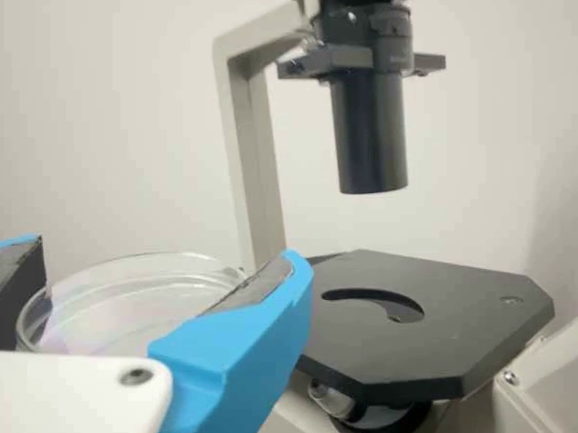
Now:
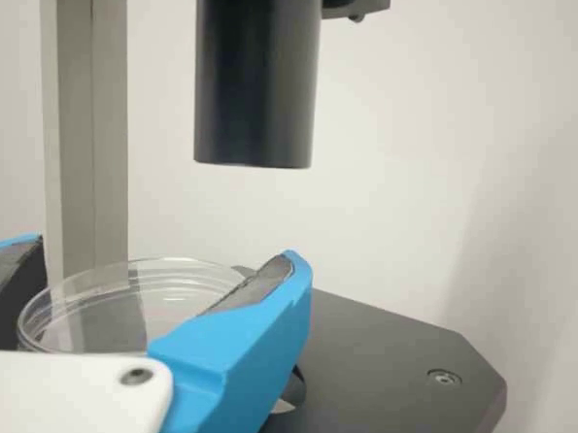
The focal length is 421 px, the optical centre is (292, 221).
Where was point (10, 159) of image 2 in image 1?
[164, 239]
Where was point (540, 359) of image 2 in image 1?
out of view
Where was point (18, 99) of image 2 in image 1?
[168, 193]
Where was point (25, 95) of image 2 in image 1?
[173, 190]
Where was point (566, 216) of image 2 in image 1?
out of view
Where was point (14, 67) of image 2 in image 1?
[164, 171]
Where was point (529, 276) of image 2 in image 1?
out of view
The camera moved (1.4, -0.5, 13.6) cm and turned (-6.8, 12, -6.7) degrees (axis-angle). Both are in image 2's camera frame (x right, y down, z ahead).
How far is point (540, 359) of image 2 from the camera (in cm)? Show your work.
Same point in image 1: out of view, so can't triangulate
Depth ≈ 34.2 cm
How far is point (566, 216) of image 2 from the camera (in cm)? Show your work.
Same point in image 1: out of view, so can't triangulate
Depth ≈ 31.5 cm
